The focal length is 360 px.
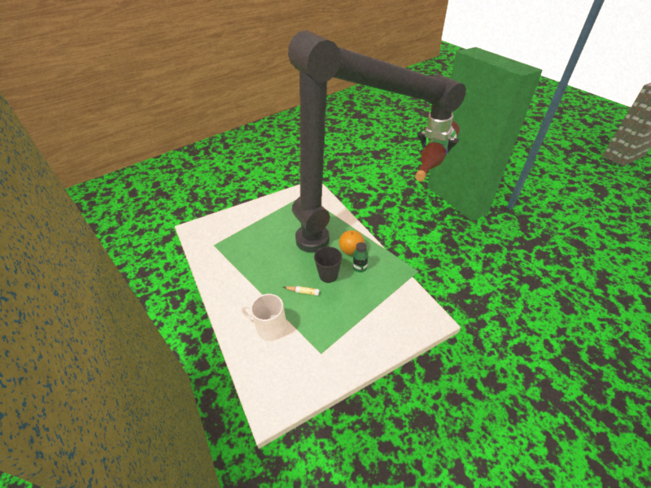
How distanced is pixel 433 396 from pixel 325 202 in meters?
1.120

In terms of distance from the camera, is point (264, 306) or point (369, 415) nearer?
point (264, 306)

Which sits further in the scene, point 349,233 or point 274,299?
point 349,233

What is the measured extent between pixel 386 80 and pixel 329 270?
1.697 ft

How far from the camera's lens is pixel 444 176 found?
8.930 feet

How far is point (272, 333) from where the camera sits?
0.895 m

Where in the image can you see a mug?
[268, 311]

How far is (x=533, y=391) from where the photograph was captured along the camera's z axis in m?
1.744

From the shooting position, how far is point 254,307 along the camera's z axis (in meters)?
0.903

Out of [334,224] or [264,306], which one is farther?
[334,224]

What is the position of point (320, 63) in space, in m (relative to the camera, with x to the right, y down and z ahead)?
(-0.011, -0.388, 0.767)

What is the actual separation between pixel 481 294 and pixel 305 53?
1.866m

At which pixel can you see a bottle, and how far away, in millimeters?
[360,258], 1033 millimeters

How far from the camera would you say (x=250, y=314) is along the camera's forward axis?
38.63 inches

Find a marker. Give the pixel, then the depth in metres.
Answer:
[303,290], 1.014 metres

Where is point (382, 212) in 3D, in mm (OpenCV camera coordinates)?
(441, -241, 2740)

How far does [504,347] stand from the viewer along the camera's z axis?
1.914 meters

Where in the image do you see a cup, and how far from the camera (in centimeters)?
(328, 259), 106.7 centimeters

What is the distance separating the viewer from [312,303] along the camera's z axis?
100.0cm

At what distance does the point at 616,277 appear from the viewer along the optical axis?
7.319 feet

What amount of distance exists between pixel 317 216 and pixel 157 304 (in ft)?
5.164
